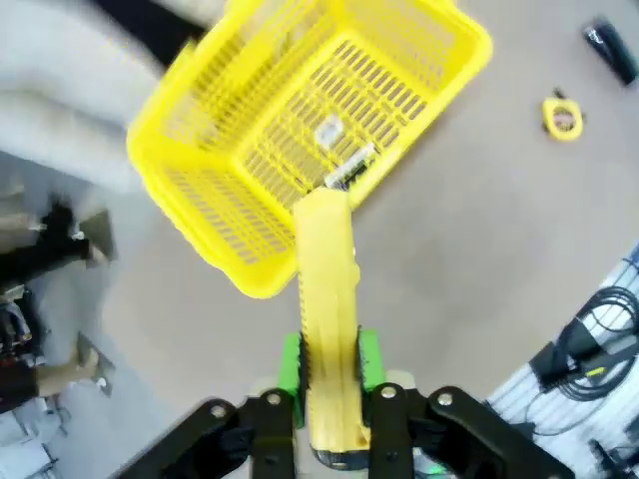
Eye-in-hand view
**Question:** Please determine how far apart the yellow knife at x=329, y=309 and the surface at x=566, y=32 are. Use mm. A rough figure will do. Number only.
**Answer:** 580

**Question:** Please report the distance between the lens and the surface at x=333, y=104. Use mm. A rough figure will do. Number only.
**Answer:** 497

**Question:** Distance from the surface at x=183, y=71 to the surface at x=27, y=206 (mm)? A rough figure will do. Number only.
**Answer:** 2595

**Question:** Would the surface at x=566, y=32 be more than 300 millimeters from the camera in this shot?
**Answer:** Yes.

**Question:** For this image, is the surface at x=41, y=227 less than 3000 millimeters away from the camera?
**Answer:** Yes.

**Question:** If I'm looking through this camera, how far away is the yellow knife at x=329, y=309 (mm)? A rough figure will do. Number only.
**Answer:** 159

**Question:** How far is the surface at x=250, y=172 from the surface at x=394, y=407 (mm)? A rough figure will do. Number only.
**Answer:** 485

